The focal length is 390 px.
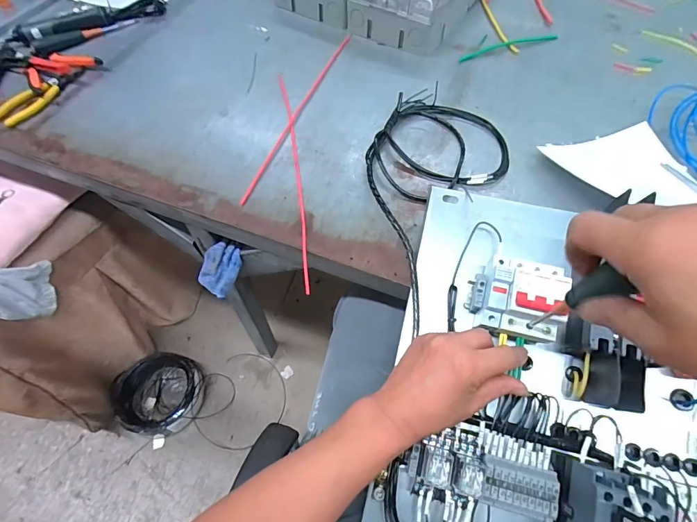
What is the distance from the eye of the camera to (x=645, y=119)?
2.033ft

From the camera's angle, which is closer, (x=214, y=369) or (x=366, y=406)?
(x=366, y=406)

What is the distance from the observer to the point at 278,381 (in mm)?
1021

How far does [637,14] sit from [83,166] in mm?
1067

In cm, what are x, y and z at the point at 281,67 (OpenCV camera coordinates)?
(-12.1, -35.0, 71.4)

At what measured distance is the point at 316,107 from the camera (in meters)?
0.641

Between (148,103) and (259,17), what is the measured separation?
31.2 cm

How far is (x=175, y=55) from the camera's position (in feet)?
2.430

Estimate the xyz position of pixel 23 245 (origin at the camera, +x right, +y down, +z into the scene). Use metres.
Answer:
(-0.553, -0.027, 0.671)

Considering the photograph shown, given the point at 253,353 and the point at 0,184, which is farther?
the point at 253,353

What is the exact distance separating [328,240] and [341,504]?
292mm

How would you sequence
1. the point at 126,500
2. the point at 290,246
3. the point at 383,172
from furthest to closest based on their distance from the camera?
the point at 126,500
the point at 383,172
the point at 290,246

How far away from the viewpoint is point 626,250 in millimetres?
204

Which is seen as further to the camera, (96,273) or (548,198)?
(96,273)

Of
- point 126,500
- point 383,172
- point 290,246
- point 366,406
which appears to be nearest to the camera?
point 366,406

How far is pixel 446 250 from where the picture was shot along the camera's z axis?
0.475 m

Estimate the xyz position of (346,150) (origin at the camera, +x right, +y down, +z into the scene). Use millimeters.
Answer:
(-3, -166, 595)

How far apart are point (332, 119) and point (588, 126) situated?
15.86 inches

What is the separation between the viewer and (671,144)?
59.3 cm

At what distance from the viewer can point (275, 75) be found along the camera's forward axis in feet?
2.291

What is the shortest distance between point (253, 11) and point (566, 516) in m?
0.951

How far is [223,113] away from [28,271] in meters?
0.430

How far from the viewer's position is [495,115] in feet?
2.090
